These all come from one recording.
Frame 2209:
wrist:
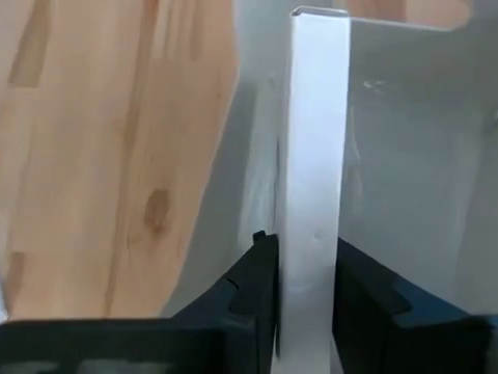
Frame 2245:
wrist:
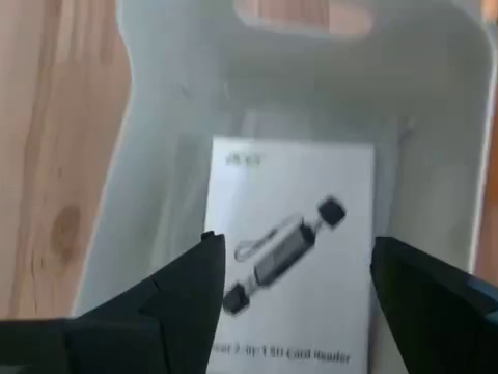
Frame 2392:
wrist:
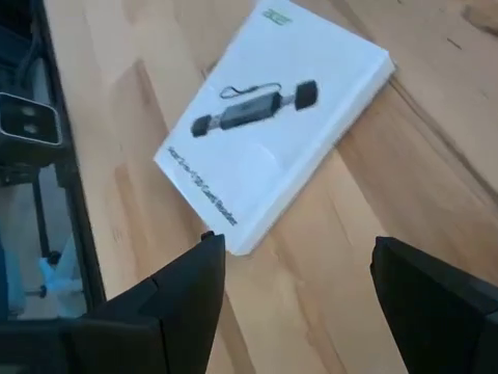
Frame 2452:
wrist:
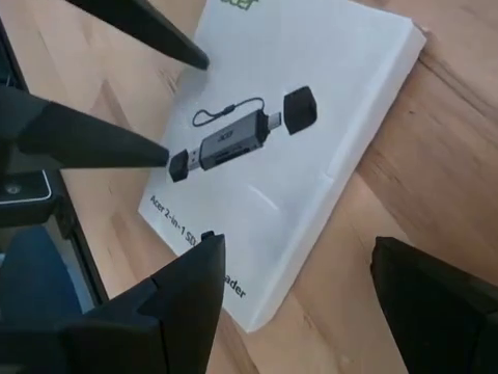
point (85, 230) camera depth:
246 millimeters
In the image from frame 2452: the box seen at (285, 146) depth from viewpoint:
117 millimeters
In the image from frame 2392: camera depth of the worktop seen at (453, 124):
133 millimeters
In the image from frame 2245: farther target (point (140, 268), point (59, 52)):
Point (59, 52)
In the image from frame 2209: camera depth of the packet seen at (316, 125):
76 millimeters
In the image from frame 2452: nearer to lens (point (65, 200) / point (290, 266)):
Point (290, 266)
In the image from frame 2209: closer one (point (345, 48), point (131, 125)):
Point (345, 48)
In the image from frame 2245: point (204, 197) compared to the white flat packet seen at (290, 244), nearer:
The white flat packet seen at (290, 244)
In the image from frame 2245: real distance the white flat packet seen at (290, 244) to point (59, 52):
195 millimeters
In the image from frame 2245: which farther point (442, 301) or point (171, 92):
Point (171, 92)
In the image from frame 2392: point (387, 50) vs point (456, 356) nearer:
Point (456, 356)
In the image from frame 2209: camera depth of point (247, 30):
235 millimeters
